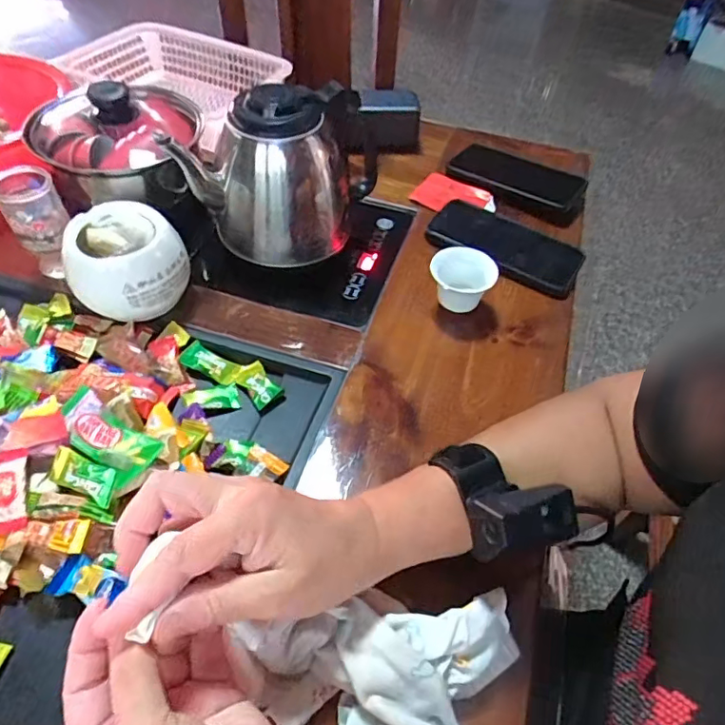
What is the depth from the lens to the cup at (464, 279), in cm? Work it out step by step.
Edges: (430, 273), (499, 273)
Actual size across the line of sight ≈ 6.7 cm
Size in the image = 499 - 430 = 69 px
Focal length ≈ 540 px
Distance = focal length * actual size / size in the image = 540 * 6.7 / 69 = 52.4 cm
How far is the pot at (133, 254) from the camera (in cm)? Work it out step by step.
Edges: (62, 261), (190, 261)
Actual size across the line of sight ≈ 11.3 cm
Size in the image = 190 - 62 = 128 px
Distance = focal length * actual size / size in the image = 540 * 11.3 / 128 = 47.7 cm
